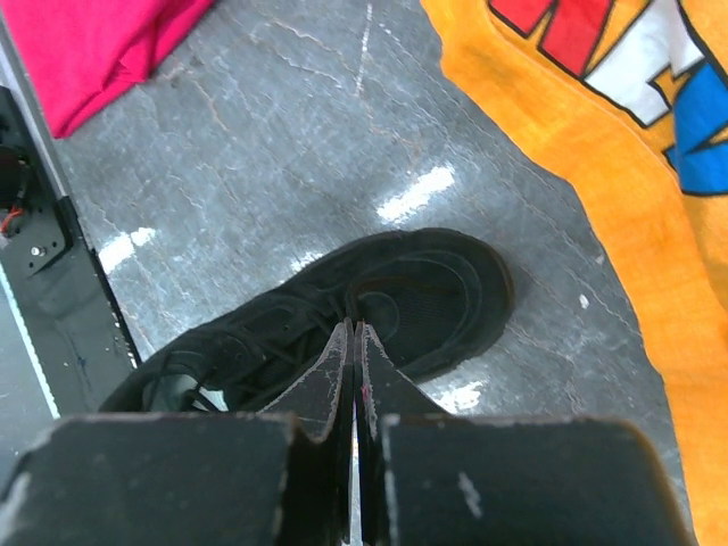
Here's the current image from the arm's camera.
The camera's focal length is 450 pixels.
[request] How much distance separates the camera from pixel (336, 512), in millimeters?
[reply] 65 millimeters from the camera.
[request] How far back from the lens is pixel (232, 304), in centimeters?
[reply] 37.0 centimeters from the camera.
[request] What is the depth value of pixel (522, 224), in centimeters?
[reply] 28.7 centimeters from the camera.
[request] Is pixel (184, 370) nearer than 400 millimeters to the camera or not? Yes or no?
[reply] Yes
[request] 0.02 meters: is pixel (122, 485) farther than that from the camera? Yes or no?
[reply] Yes
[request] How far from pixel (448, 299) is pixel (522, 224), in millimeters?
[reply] The distance is about 86 millimeters.
